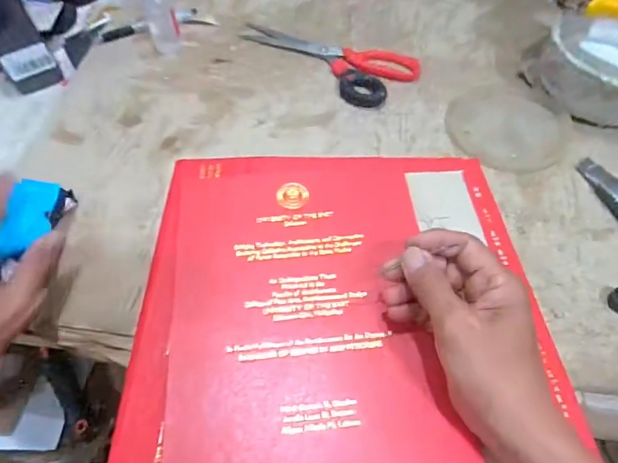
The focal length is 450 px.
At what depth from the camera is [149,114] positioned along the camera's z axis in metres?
0.51

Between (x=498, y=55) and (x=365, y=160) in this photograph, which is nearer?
(x=365, y=160)

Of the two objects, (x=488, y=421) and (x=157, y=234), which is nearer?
(x=488, y=421)

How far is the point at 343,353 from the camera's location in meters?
0.34

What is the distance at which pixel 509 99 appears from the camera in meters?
0.49

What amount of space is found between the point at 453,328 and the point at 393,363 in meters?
0.07

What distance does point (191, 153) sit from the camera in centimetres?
47.1

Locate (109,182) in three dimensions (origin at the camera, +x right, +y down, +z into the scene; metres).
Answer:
(-0.203, -0.050, 0.459)

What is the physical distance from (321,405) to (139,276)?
0.20m

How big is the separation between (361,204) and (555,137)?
0.22 meters

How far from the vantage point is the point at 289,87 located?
0.52 meters

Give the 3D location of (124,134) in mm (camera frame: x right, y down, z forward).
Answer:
(-204, -107, 500)

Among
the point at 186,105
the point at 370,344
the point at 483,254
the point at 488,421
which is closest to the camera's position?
the point at 488,421

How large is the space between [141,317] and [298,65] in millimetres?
342

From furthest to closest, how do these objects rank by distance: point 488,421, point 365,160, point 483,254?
point 365,160
point 483,254
point 488,421

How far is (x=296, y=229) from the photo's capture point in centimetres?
40.3

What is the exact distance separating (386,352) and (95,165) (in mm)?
351

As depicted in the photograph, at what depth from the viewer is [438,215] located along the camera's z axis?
41.6cm

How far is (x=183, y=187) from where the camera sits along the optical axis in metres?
0.44

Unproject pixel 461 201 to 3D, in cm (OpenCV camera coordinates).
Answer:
(14.3, -2.8, 42.3)

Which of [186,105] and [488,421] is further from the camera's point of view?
[186,105]

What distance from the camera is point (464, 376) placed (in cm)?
27.6

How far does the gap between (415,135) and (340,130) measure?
0.260 feet
